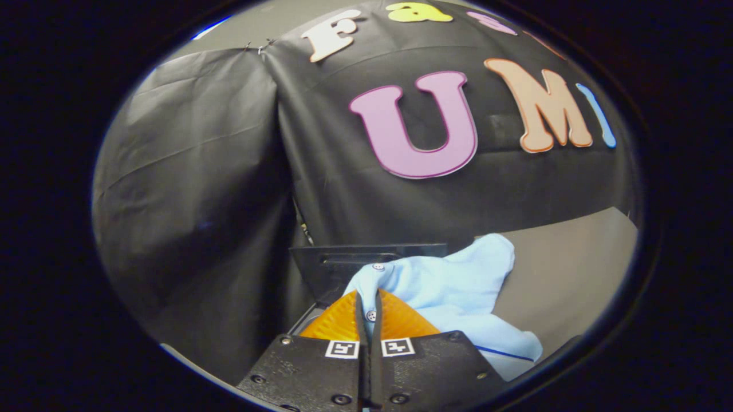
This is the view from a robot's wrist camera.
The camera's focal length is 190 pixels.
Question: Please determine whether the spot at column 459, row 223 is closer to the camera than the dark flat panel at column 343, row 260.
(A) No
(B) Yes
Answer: A

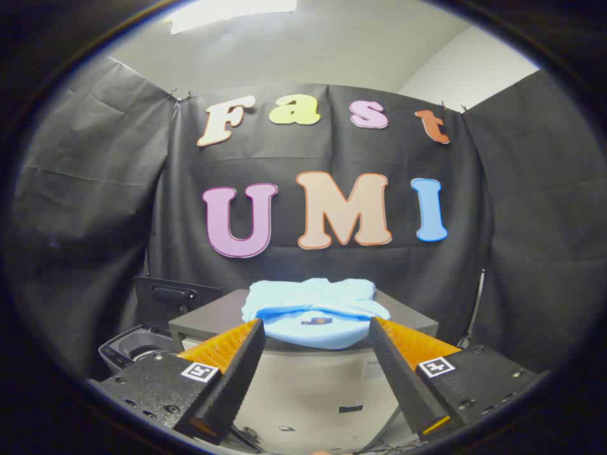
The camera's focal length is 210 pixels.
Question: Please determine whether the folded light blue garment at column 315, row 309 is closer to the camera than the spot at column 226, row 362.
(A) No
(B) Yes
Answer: A

